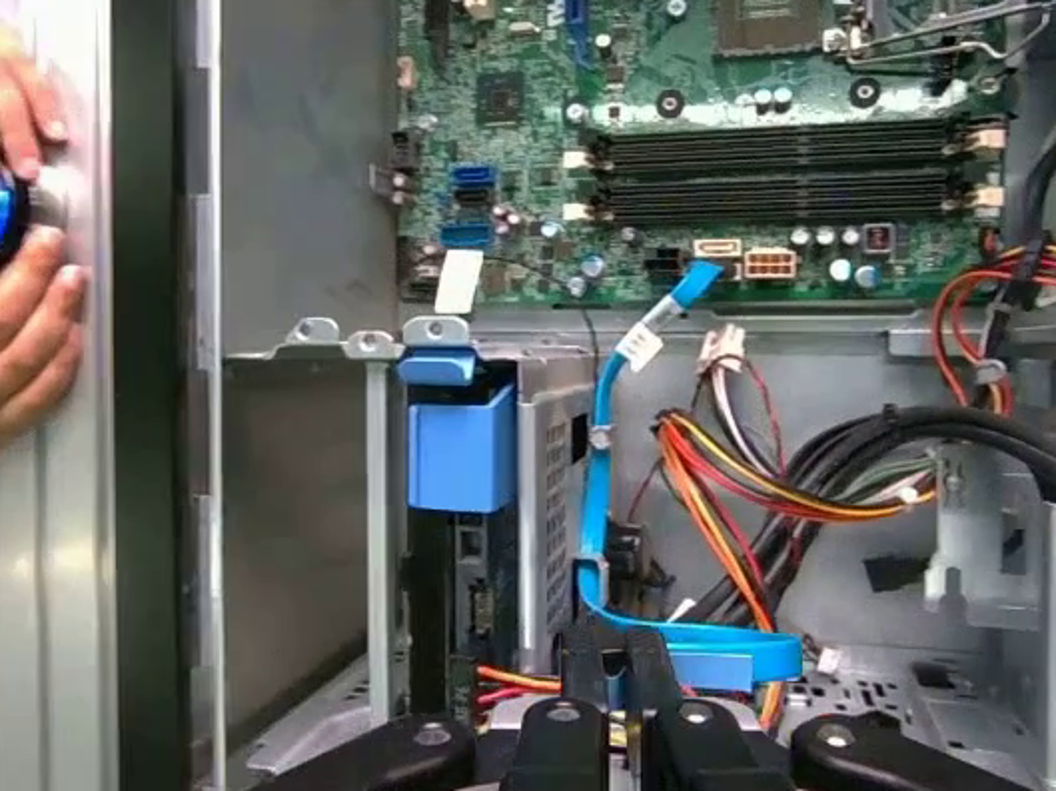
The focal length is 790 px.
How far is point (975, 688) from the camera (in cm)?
30.5
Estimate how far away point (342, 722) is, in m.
0.238
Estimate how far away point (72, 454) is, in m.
0.411
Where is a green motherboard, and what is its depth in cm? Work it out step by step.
Position in the image: (667, 66)
Edges: (400, 85), (1005, 85)
Span in pixels = 1005 - 400 = 605 px
Physical span ≈ 24.1 cm
Depth = focal length · physical span / span in pixels = 790 · 24.1 / 605 = 31.5 cm
